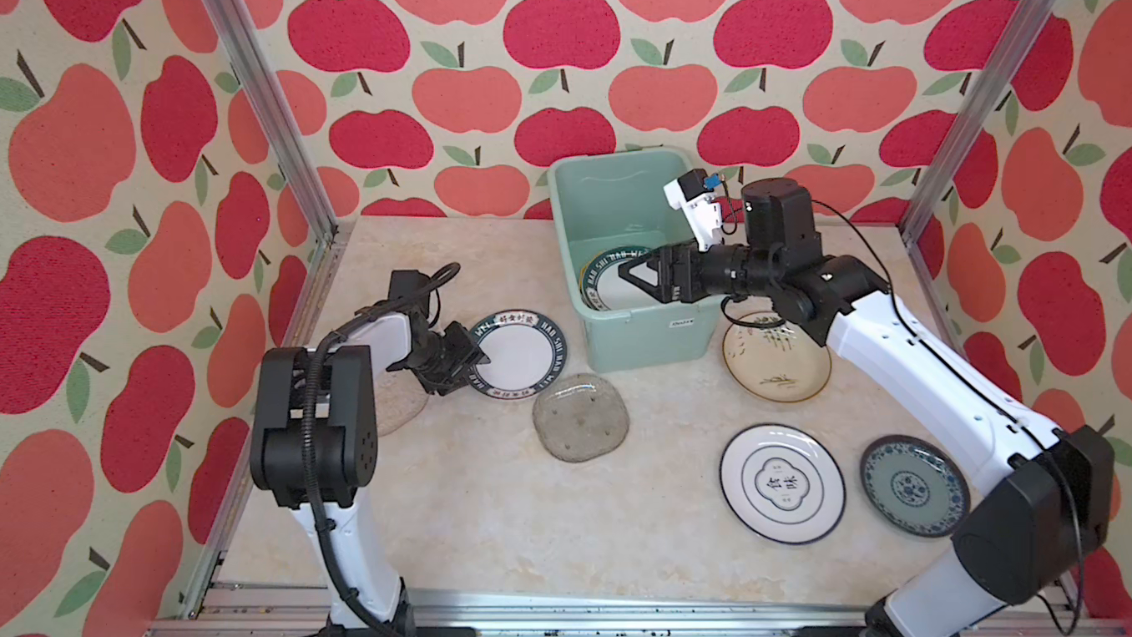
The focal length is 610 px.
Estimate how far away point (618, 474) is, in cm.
91.3
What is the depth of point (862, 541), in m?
0.850
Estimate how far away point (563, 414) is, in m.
0.973
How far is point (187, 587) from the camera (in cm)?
85.5
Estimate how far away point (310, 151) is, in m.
1.135
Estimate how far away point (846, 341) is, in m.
0.555
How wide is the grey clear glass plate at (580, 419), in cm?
15.1
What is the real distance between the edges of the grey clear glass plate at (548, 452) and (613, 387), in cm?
14.5
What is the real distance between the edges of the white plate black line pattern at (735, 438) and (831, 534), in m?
0.177
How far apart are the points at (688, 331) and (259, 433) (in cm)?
61.2
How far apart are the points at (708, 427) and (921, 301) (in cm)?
50.3
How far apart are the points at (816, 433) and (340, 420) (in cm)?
71.7
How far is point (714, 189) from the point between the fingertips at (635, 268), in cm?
13.9
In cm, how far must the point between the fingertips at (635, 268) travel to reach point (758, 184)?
19.2
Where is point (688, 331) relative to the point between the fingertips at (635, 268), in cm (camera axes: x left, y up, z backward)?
-9.6, -9.2, -18.0
